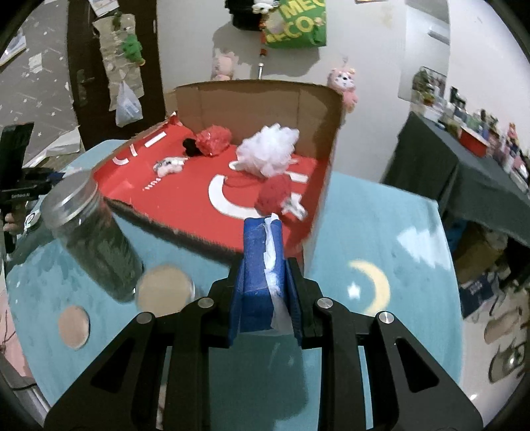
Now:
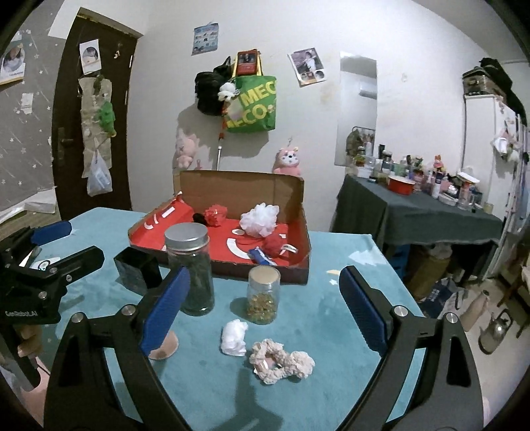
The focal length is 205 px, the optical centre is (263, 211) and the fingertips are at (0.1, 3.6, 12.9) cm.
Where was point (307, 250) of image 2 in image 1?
[312, 224]
